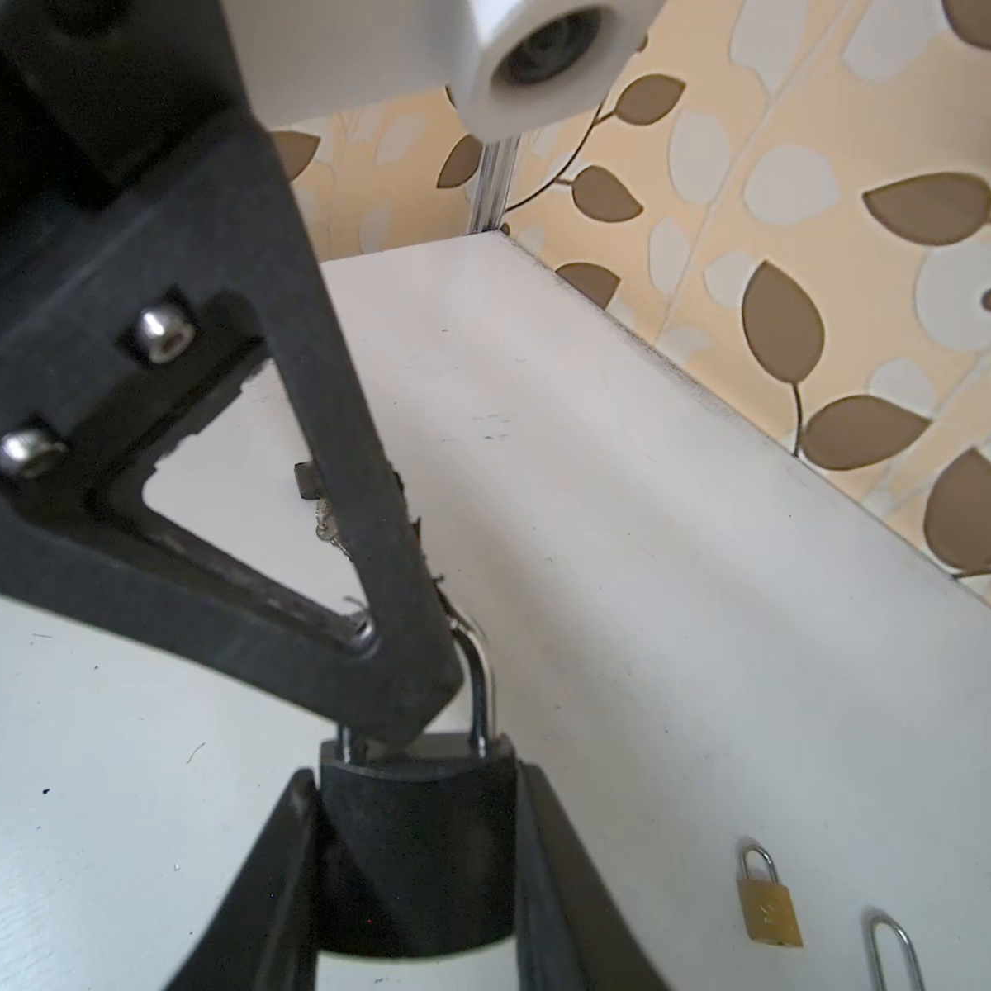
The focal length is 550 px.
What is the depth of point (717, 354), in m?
0.62
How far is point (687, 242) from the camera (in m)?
0.61
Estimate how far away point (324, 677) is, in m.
0.08
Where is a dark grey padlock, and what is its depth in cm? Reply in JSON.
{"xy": [418, 807], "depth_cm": 8.4}
